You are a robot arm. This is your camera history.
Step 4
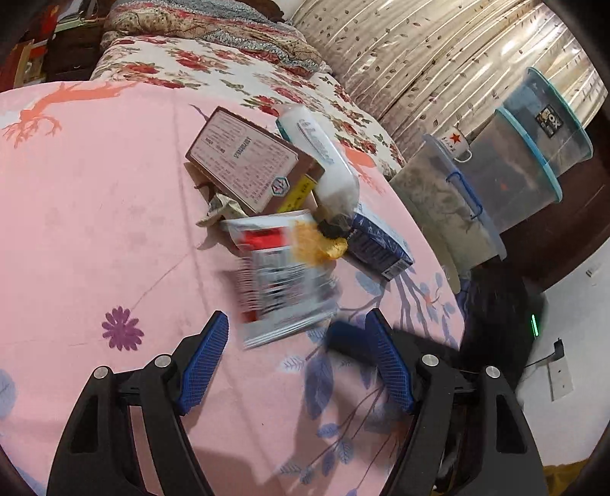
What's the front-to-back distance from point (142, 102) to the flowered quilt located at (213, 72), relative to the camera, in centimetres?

35 cm

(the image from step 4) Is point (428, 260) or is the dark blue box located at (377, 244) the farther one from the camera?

point (428, 260)

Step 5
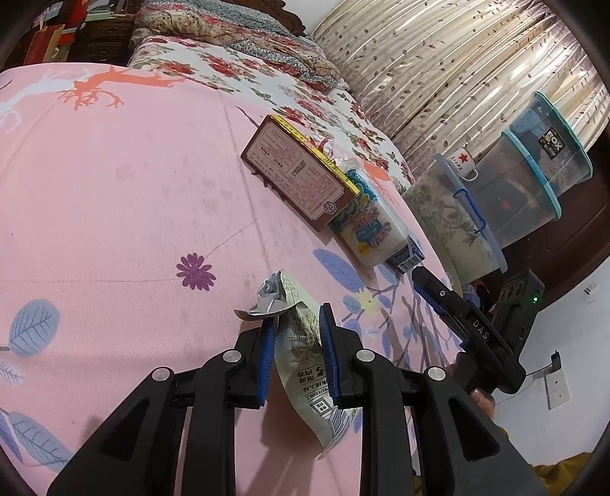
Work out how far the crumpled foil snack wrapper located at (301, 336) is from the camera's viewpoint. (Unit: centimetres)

11 cm

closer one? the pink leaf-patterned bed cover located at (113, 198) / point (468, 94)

the pink leaf-patterned bed cover located at (113, 198)

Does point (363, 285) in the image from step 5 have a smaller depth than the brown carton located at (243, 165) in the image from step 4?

no

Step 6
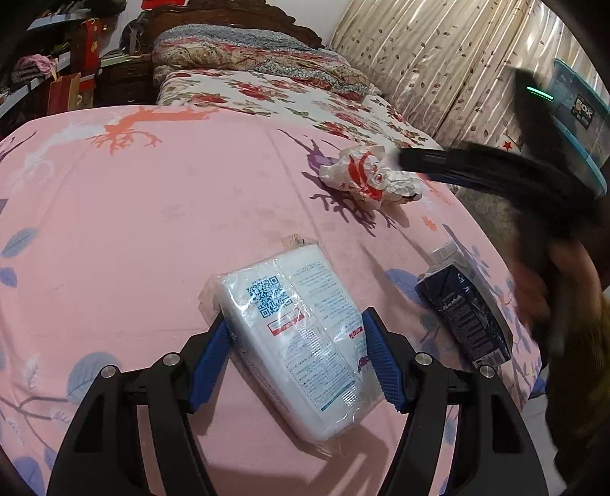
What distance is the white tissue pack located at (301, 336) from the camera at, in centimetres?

10 cm

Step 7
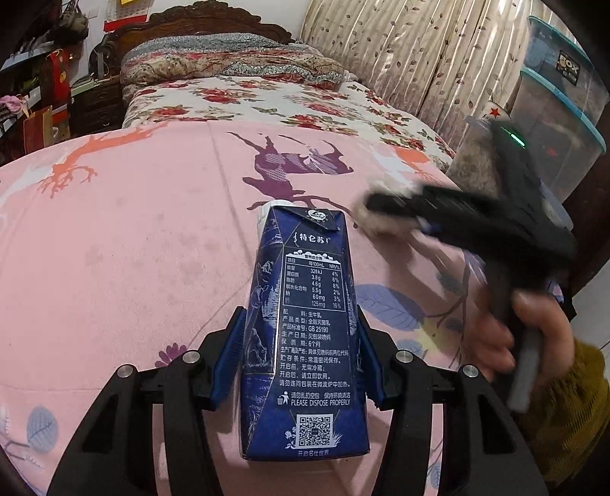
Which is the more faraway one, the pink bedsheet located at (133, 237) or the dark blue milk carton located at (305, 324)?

the pink bedsheet

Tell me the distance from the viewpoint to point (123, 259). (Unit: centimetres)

12 cm

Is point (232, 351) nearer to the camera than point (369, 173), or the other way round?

point (232, 351)

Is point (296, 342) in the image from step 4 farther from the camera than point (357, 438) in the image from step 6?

yes

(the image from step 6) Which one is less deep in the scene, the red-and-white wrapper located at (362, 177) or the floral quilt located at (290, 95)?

the red-and-white wrapper

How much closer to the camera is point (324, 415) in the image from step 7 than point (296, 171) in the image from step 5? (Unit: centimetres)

15 cm

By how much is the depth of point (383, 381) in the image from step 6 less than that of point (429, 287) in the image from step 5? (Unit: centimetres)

12 cm

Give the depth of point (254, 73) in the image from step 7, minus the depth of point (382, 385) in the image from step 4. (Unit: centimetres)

82 cm

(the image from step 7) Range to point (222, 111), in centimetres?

54 cm

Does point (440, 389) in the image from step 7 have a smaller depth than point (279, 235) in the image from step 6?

yes

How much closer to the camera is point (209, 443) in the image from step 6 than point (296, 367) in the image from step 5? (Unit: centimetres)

4 cm

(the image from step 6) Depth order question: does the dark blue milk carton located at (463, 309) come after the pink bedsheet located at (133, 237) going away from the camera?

yes

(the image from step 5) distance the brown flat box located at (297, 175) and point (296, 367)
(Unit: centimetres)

17 cm

